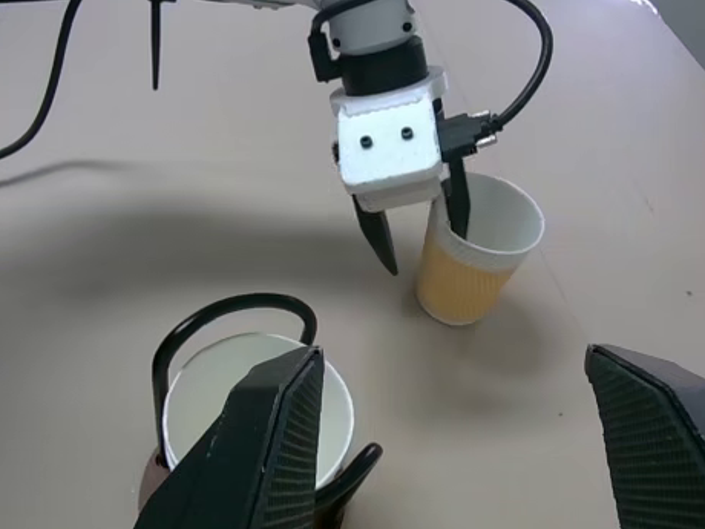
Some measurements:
**i need the depth for the point at (383, 307)
Round it.**
16 inches

**Is the point at (23, 155) nearer to the point the photo was taken from than the point at (353, 184)? Reply YES or NO.**
NO

**Is the point at (180, 166) further away from the camera than the point at (152, 500)? Reply YES or NO.**
YES

**Can you estimate how far the point at (23, 155) is from the point at (383, 307)? Round it.**
11 inches

**Give me the depth of the point at (451, 169). Round it.**
13 inches

**How far into the scene is the point at (492, 496), counting from the camera? Round it.**
13 inches

